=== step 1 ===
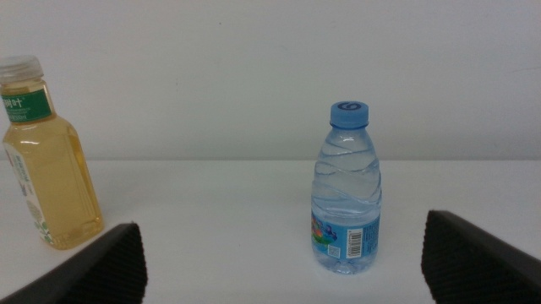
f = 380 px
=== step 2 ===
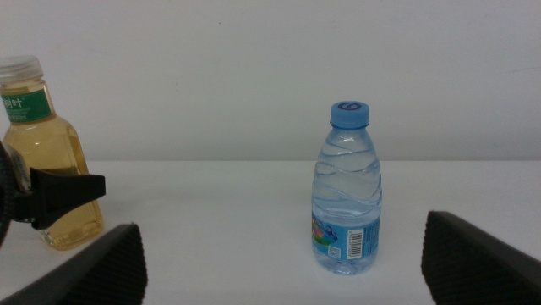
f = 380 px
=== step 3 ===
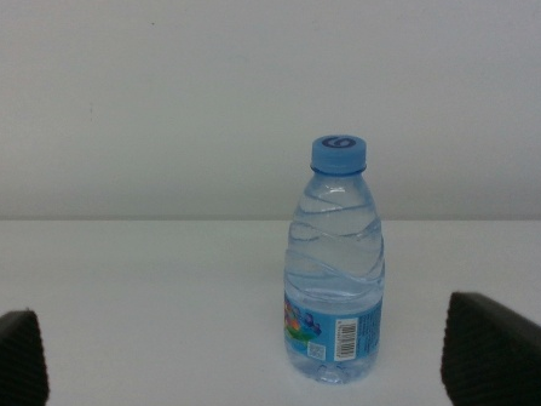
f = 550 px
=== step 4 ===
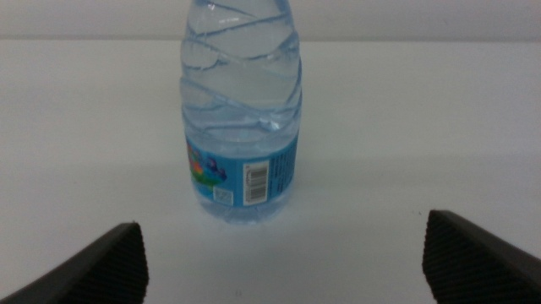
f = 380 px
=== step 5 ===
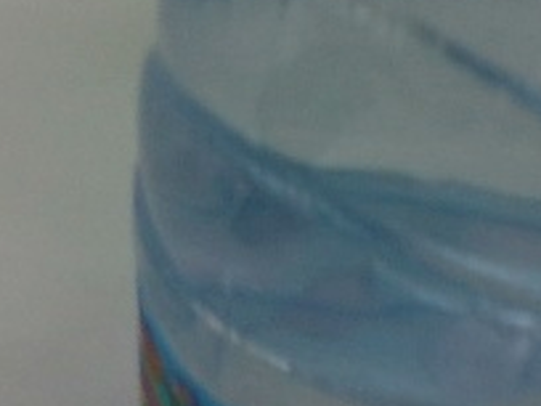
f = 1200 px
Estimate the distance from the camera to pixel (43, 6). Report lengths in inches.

11.1 inches

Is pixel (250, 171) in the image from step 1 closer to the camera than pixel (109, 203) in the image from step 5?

no

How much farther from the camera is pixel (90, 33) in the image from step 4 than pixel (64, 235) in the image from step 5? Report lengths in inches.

9.4 inches

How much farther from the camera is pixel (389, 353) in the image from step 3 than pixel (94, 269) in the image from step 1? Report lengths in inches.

13.0 inches

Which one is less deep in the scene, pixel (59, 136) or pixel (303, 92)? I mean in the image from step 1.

pixel (59, 136)

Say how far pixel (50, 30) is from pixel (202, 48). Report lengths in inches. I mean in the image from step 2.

9.6 inches

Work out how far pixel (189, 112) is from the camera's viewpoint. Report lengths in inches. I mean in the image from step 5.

10.3 inches

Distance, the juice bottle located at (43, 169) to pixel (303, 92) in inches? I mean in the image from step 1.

15.1 inches

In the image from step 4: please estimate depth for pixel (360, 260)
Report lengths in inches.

9.5 inches

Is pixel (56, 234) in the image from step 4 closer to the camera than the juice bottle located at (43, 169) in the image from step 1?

yes

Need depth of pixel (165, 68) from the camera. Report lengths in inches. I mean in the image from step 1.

24.4 inches

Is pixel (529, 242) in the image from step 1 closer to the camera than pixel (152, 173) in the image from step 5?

no

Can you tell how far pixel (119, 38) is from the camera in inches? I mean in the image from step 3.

23.0 inches

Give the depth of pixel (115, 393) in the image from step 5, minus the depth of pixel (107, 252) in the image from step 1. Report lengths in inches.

4.6 inches

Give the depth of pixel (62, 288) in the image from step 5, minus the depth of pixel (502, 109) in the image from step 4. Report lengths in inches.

-5.7 inches

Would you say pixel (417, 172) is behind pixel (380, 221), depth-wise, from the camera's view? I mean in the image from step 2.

yes

